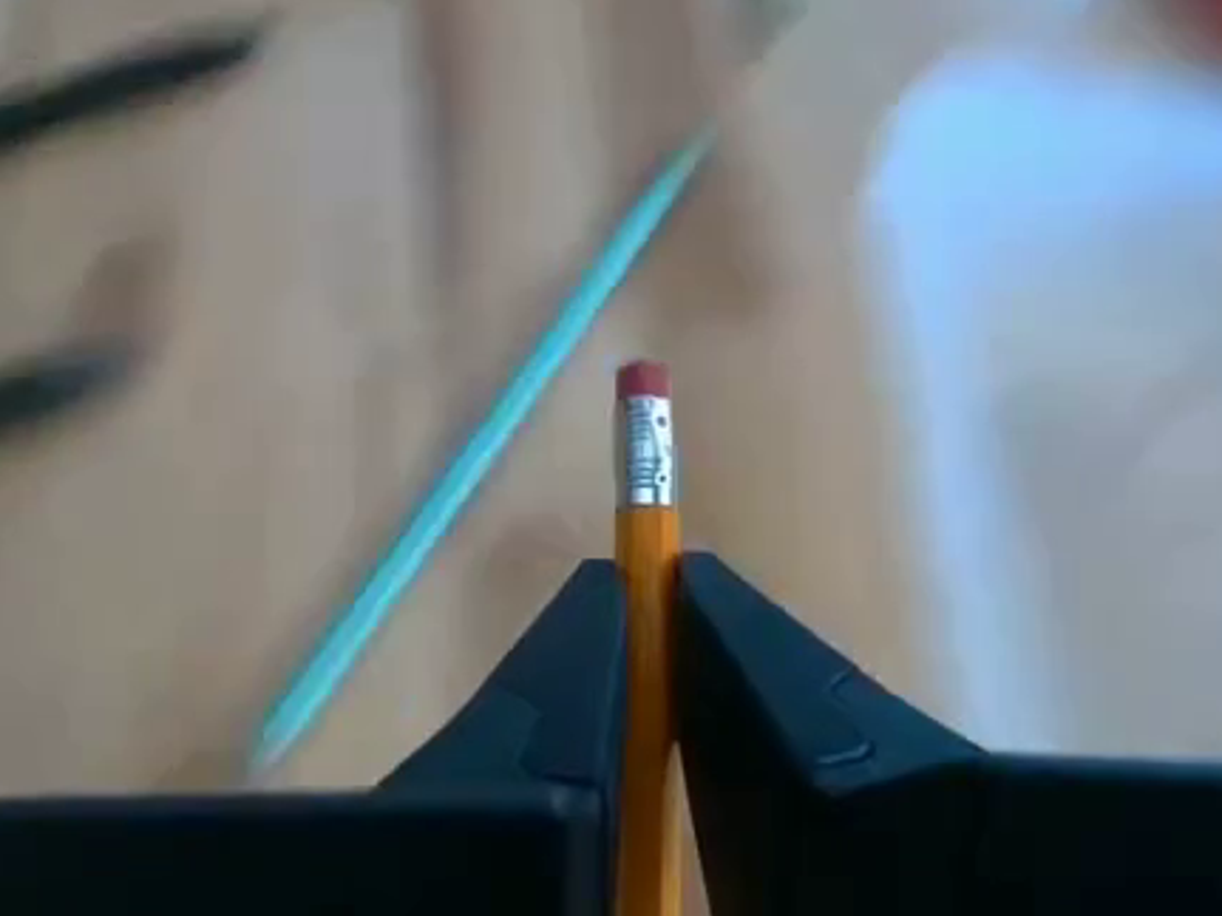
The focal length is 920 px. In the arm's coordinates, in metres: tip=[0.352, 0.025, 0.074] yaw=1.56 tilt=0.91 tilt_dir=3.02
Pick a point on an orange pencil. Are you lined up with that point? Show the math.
Orange pencil: at (642, 492)
Spot straight below the gripper: (546, 747)
Error right in the picture ≈ -0.001 m
Error up in the picture ≈ 0.009 m
Picture right, in the arm's axes = (cos(yaw), sin(yaw)) = (cos(1.56), sin(1.56)) = (0.011, 1.000)
Picture up, in the arm's axes = (-sin(yaw), cos(yaw)) = (-1.000, 0.011)
Move = error right · picture right + error up · picture up = -0.001 · (0.011, 1.000) + 0.009 · (-1.000, 0.011) = (-0.009, -0.001) m
Target = tip + move = (0.352, 0.025) + (-0.009, -0.001) = (0.343, 0.024) m
Distance to move = √((-0.009)² + (-0.001)²) = 0.009 m
Lined up (within 0.02 m)? 0.009 < 0.02, so yes
